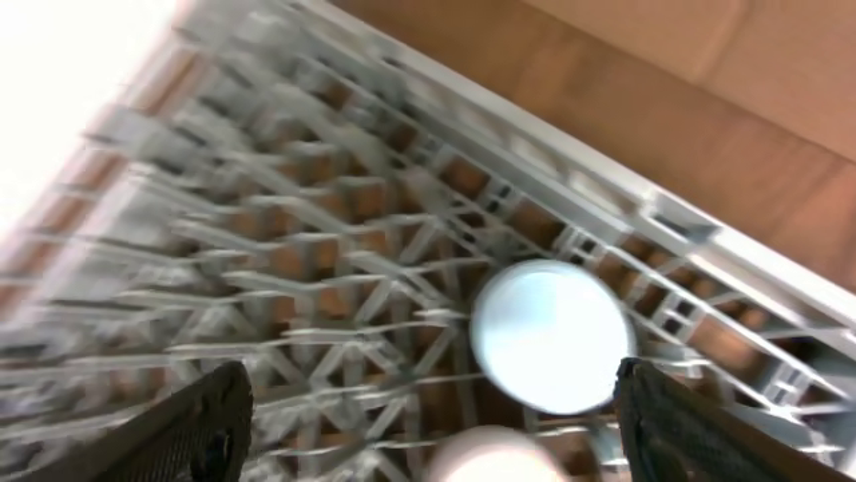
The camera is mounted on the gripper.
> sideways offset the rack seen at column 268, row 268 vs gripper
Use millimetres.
left 122 millimetres
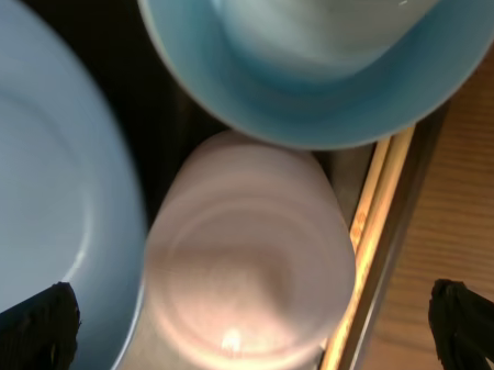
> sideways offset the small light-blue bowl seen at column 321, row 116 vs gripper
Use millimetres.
right 30 millimetres
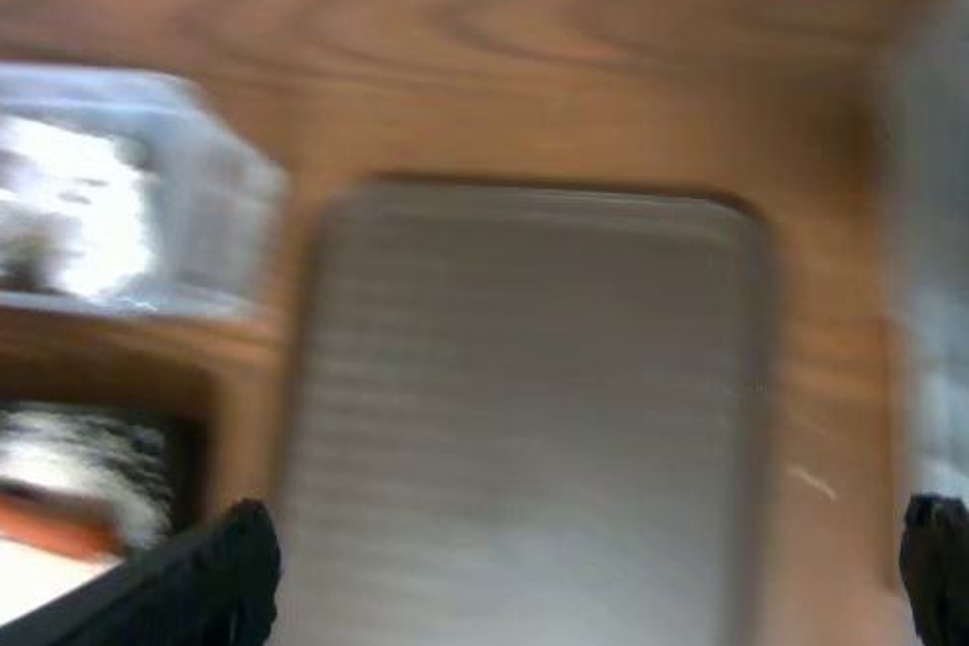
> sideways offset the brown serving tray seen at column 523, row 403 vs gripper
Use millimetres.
left 33 millimetres
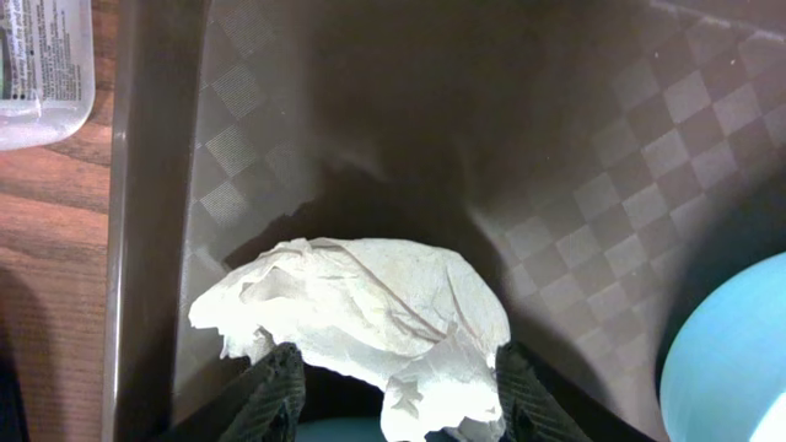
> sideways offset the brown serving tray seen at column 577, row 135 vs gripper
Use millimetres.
right 58 millimetres
